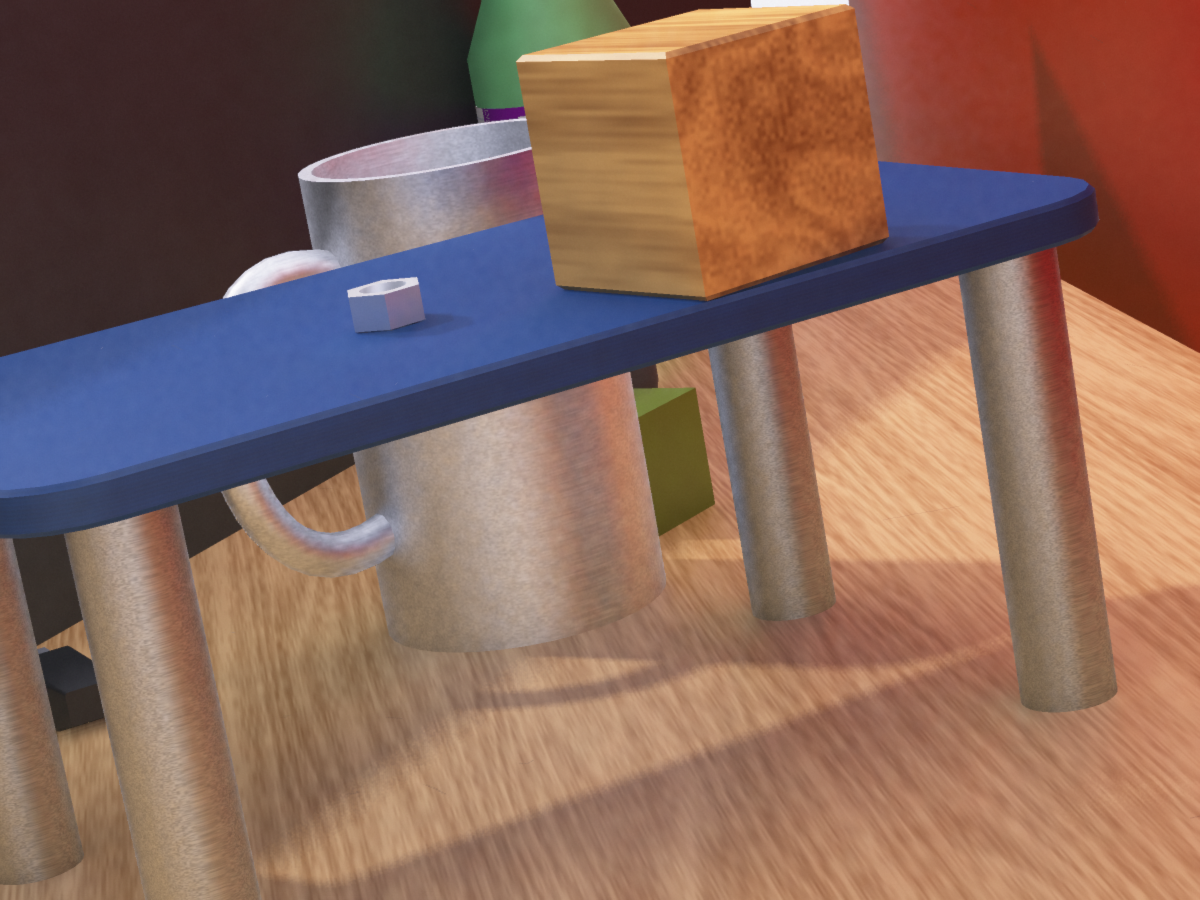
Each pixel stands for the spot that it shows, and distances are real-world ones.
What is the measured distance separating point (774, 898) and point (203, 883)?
0.314ft

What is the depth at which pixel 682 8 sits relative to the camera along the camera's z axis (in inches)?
42.25

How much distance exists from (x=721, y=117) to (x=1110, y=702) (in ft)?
0.464

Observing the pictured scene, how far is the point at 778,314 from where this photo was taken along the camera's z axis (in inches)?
20.94

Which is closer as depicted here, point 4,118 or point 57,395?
point 57,395

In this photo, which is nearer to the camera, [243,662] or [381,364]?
[381,364]

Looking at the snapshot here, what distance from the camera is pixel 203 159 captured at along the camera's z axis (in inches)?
32.20

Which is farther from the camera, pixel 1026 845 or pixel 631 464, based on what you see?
pixel 631 464

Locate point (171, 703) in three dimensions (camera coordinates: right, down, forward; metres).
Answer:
(-0.068, 0.040, 0.490)

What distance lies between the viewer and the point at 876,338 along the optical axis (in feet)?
3.013

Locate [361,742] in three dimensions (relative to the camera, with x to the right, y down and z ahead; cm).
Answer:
(-4.9, 6.0, 63.5)

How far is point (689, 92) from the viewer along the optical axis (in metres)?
0.518

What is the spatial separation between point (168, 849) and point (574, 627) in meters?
0.198

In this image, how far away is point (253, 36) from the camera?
2.758 feet

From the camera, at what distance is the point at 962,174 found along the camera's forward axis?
60.4 cm

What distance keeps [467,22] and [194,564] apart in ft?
0.738

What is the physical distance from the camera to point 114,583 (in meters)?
0.484
